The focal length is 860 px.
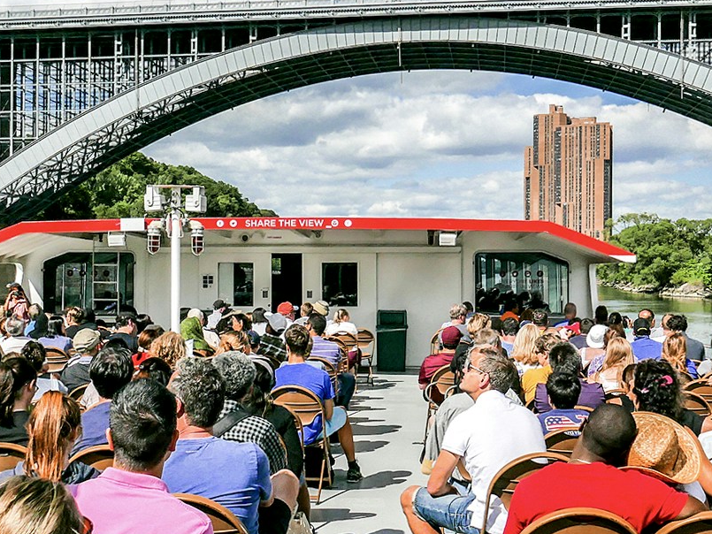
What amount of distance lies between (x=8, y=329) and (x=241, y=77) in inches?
1484

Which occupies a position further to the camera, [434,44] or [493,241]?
[434,44]

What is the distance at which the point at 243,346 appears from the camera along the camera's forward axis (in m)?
8.11

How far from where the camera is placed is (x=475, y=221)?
585 inches

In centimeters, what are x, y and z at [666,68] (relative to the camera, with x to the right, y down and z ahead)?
(1535, -984, 4332)

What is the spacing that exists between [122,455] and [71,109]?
4743 cm

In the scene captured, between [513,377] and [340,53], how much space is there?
43.5 meters

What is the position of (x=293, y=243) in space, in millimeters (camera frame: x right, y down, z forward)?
(-1275, -474, 17417)

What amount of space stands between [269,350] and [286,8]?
39.7 meters

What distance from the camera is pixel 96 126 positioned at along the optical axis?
44367mm

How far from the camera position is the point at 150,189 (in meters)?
11.0

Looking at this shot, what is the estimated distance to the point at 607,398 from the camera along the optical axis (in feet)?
21.9

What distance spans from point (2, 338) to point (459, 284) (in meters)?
9.12

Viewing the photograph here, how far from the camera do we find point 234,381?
5.39m

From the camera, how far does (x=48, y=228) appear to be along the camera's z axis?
15700 mm

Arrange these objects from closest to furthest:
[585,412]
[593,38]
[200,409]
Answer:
[200,409]
[585,412]
[593,38]

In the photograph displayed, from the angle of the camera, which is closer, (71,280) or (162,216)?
(162,216)

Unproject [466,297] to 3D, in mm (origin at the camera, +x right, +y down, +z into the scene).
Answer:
(2174, 601, 17152)

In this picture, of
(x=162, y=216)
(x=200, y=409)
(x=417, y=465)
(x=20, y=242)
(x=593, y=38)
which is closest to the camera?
(x=200, y=409)

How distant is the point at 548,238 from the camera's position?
1682 cm

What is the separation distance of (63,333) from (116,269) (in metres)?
5.48

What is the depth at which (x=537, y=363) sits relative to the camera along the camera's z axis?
8462 mm

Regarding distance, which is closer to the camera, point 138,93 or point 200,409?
point 200,409
